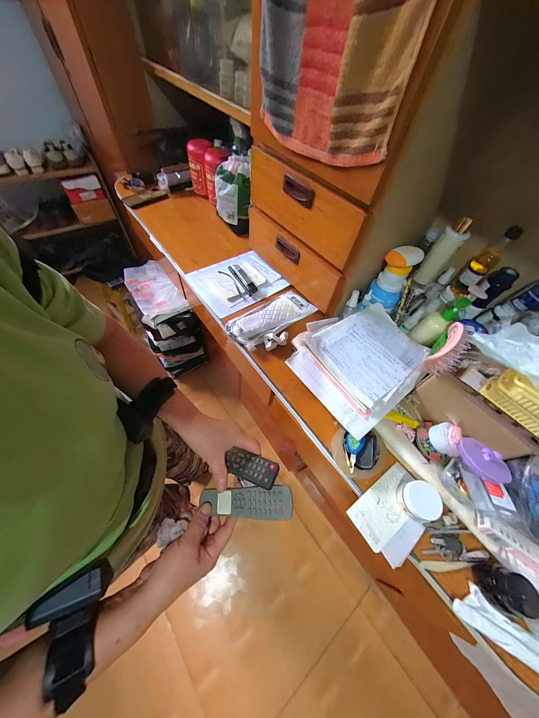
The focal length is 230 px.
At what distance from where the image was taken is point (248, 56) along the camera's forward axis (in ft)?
2.147

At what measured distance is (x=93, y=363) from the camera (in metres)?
0.250

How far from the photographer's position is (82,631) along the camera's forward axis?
9.47 inches

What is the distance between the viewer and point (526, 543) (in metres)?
0.358

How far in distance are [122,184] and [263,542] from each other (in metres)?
1.705

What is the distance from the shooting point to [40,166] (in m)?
1.447

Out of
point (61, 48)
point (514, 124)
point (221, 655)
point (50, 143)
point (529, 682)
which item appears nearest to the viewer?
point (529, 682)

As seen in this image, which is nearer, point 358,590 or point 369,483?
point 369,483

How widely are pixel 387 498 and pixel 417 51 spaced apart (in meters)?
0.634

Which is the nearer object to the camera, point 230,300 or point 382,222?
point 382,222

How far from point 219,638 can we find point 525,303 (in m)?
1.419

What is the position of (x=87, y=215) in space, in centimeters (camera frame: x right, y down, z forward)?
(-133.3, -105.4, 168.2)

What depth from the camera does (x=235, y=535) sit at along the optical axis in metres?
1.027

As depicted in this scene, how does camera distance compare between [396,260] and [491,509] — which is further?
[396,260]

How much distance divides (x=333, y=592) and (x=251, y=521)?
408mm

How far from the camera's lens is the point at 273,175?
0.603 m

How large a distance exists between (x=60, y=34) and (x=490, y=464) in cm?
219.7

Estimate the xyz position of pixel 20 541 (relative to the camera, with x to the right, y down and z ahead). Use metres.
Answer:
(-0.188, 0.138, 0.173)

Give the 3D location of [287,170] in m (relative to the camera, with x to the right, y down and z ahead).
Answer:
(0.043, -0.459, 0.558)

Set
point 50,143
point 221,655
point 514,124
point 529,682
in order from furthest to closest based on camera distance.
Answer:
point 50,143 → point 221,655 → point 514,124 → point 529,682

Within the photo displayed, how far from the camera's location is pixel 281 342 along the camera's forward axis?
580 mm

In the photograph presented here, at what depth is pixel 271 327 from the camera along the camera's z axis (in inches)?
23.27

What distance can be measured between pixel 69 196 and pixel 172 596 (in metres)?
2.293
